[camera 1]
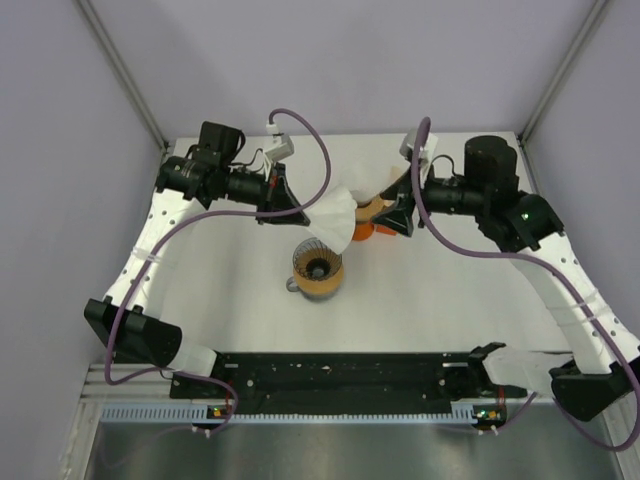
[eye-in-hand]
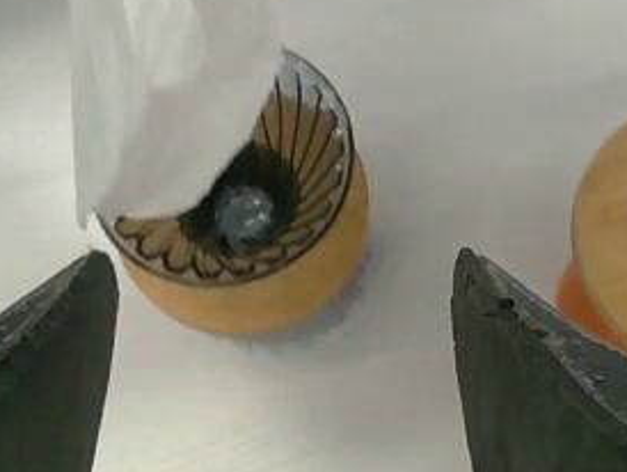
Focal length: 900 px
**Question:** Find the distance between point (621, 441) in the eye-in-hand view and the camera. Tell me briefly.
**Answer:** Around 7.9 centimetres.

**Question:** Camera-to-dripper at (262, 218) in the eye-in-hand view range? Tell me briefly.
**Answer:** About 43.0 centimetres.

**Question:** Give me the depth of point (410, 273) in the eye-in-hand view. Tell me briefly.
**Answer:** Point (410, 273) in the eye-in-hand view sits about 50.9 centimetres away.

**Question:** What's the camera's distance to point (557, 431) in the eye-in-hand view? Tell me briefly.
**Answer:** 9.4 centimetres from the camera.

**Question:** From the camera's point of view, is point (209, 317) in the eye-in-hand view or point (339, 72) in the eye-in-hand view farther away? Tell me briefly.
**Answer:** Point (339, 72) in the eye-in-hand view, I'd say.

